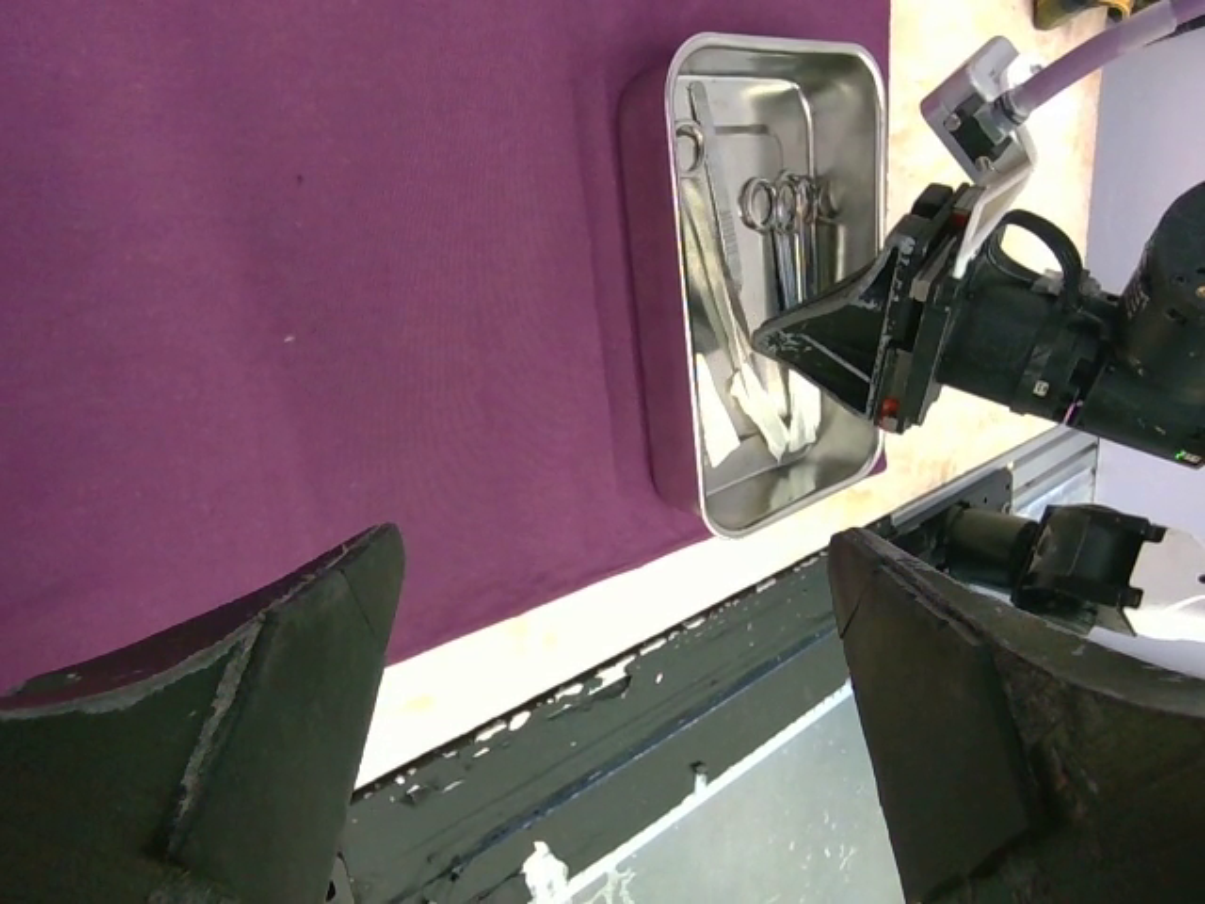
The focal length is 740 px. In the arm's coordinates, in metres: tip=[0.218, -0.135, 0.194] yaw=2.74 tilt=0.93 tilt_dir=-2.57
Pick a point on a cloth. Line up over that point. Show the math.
Cloth: at (315, 277)
Spot straight below the gripper: (349, 449)
Error right in the picture ≈ -0.010 m
Error up in the picture ≈ 0.067 m
Picture right, in the arm's axes = (cos(yaw), sin(yaw)) = (cos(2.74), sin(2.74)) = (-0.920, 0.391)
Picture up, in the arm's axes = (-sin(yaw), cos(yaw)) = (-0.391, -0.920)
Move = error right · picture right + error up · picture up = -0.010 · (-0.920, 0.391) + 0.067 · (-0.391, -0.920) = (-0.017, -0.066) m
Target = tip + move = (0.218, -0.135) + (-0.017, -0.066) = (0.201, -0.201) m
Distance to move = √((-0.017)² + (-0.066)²) = 0.068 m
Lined up already (within 0.02 m)? 0.068 ≥ 0.02, so no
